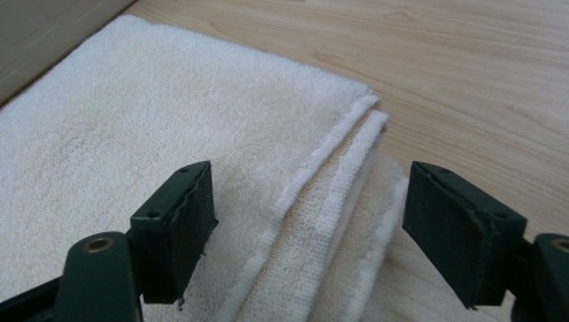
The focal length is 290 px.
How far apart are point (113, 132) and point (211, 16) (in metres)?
0.16

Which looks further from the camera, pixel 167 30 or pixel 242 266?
pixel 167 30

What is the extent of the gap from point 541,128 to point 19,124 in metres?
0.24

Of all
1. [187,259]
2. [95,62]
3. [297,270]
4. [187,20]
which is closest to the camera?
[187,259]

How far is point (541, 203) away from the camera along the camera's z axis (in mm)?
128

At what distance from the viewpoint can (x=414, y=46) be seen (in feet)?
0.61

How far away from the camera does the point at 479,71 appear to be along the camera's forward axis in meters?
0.17

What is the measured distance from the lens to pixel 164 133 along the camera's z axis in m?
0.11

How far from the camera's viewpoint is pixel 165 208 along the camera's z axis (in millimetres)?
63

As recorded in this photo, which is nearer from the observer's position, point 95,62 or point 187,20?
point 95,62

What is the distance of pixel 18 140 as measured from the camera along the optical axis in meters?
0.11

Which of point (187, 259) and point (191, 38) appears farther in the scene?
point (191, 38)

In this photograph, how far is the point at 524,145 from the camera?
0.468 feet

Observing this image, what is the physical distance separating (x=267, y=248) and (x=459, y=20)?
0.662 feet

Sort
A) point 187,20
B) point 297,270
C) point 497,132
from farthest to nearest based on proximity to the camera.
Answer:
1. point 187,20
2. point 497,132
3. point 297,270

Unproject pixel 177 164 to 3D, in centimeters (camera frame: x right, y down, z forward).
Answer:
(-3.9, 0.1, 10.8)

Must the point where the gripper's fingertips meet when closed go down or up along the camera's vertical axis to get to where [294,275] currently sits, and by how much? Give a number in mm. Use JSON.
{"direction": "down", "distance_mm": 28}

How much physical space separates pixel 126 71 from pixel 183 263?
0.312 ft

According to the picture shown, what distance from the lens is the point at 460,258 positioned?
0.233 feet

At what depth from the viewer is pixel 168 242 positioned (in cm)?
6.1

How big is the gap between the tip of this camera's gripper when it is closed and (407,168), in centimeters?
6.1

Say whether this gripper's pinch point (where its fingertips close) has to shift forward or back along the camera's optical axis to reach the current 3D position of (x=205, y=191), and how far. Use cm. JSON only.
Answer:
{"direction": "back", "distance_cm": 3.3}

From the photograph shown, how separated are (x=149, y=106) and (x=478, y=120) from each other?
6.36 inches

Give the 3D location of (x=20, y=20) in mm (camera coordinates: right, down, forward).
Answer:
(-175, -93, 194)

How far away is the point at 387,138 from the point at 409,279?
7.0 centimetres

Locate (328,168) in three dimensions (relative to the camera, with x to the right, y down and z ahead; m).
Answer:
(0.014, 0.003, 0.094)

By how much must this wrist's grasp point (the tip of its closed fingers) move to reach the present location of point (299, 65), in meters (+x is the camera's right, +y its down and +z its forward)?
(-0.002, -0.044, 0.003)
